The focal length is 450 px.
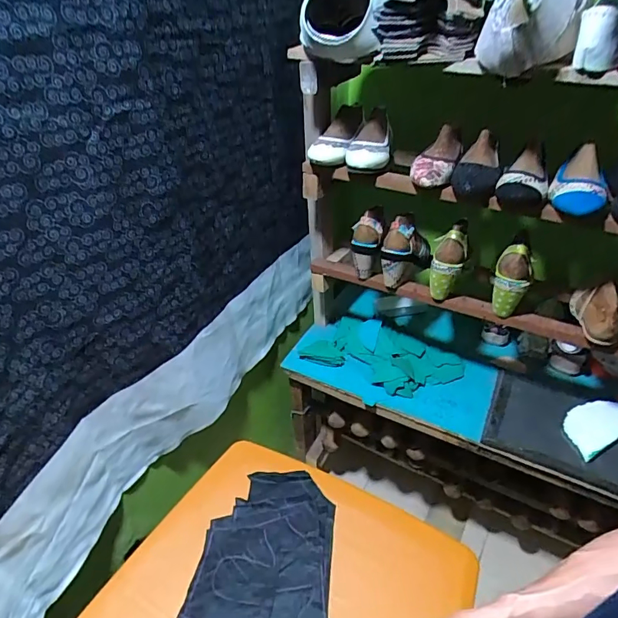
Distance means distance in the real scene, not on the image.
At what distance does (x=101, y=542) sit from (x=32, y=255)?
63.7 cm

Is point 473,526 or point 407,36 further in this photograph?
point 473,526

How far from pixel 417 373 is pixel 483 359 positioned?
0.769 ft

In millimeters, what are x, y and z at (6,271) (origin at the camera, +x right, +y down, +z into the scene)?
(-374, -46, 555)

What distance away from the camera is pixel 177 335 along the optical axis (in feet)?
2.76

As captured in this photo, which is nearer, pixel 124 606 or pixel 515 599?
pixel 515 599

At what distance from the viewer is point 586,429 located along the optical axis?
984mm

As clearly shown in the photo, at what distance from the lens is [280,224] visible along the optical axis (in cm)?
114.9

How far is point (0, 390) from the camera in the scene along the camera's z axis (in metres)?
0.58

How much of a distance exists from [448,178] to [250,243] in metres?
0.44

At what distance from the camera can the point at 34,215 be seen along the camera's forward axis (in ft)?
1.85

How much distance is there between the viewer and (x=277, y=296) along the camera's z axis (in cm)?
121.0

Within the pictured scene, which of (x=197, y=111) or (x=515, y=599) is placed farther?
(x=197, y=111)

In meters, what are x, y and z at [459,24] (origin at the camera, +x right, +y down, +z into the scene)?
(0.244, -0.462, 0.728)

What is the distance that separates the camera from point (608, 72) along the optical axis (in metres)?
0.69

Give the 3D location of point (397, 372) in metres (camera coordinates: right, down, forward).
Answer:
(0.222, 0.159, 1.123)

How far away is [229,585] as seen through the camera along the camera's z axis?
2.167 feet

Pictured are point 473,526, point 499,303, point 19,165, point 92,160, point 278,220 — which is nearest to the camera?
point 19,165

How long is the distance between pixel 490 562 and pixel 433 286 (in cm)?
98.3

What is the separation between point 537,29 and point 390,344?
76.1cm

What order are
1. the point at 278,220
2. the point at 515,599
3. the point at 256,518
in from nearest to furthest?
the point at 515,599, the point at 256,518, the point at 278,220

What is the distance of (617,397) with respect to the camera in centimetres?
111.8

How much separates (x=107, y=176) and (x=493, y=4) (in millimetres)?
633
